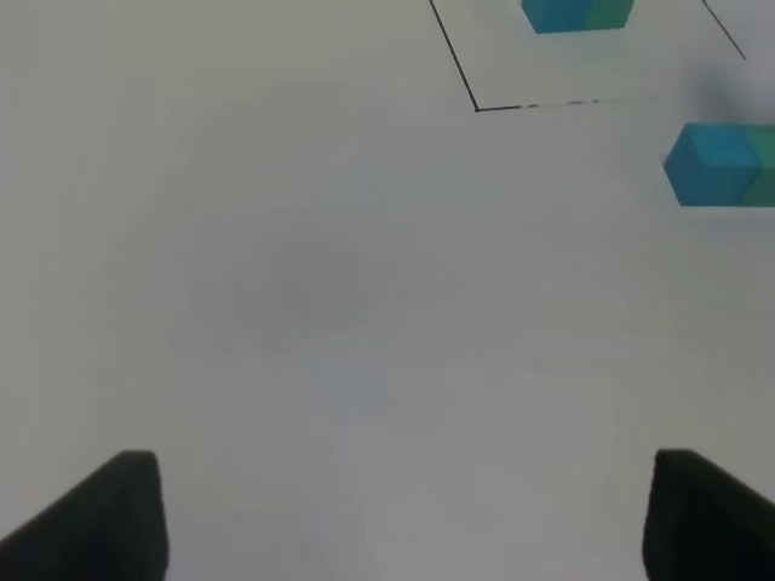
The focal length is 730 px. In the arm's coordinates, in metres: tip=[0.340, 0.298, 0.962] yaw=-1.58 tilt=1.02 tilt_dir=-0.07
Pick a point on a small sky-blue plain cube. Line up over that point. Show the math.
Small sky-blue plain cube: pixel (711, 166)
Spot straight below the gripper: below the picture
Offset right in the picture: about 0.223 m
Offset up in the picture: about 0.294 m
Picture right, in the arm's axes = (cos(yaw), sin(yaw)) = (cos(-1.58), sin(-1.58)) = (-0.009, -1.000)
Picture up, in the arm's axes = (-sin(yaw), cos(yaw)) = (1.000, -0.009)
Move = offset right * picture right + offset up * picture up = 0.223 * (-0.009, -1.000) + 0.294 * (1.000, -0.009) = (0.292, -0.226) m
Goal = tip + move = (0.340, 0.298) + (0.292, -0.226) = (0.632, 0.072) m
Distance to move = sqrt(0.292^2 + (-0.226)^2) = 0.369 m
Lined up already (within 0.02 m)? 0.369 >= 0.02, so no
